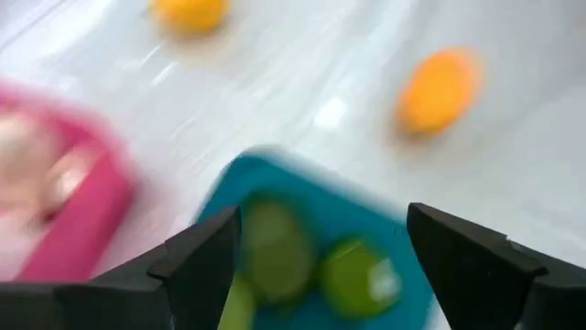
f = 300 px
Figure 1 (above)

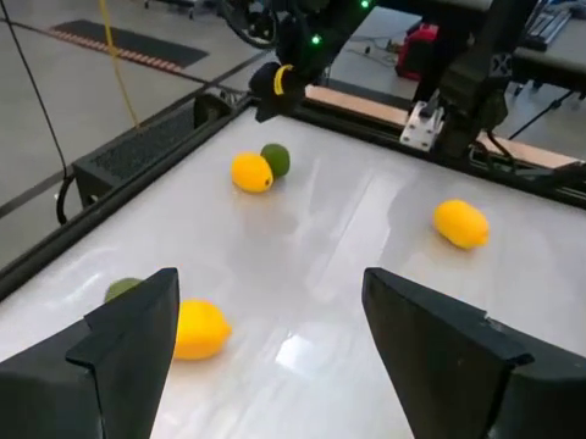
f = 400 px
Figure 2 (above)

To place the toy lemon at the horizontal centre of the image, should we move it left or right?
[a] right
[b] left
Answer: [a]
